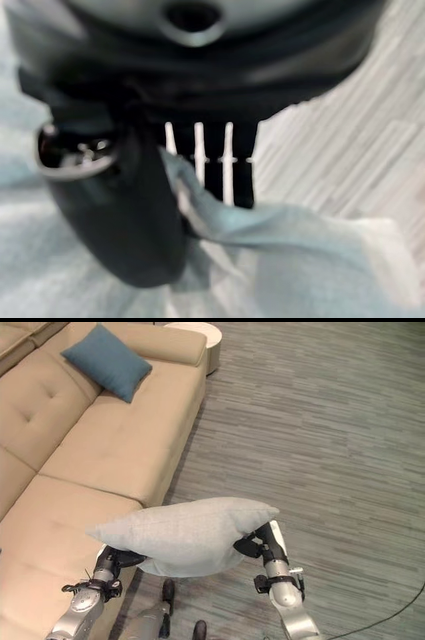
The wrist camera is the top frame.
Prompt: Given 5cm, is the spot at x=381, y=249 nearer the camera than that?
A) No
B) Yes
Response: A)

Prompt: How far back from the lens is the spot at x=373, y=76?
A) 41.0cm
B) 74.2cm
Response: B)

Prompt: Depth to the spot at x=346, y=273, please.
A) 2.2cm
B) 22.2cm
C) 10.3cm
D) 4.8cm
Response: C)

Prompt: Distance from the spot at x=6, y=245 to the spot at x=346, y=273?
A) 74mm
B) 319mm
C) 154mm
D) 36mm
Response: C)

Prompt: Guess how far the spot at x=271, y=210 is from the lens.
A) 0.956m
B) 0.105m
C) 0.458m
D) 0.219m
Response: B)

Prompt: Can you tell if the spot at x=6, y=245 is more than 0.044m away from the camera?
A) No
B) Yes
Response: B)

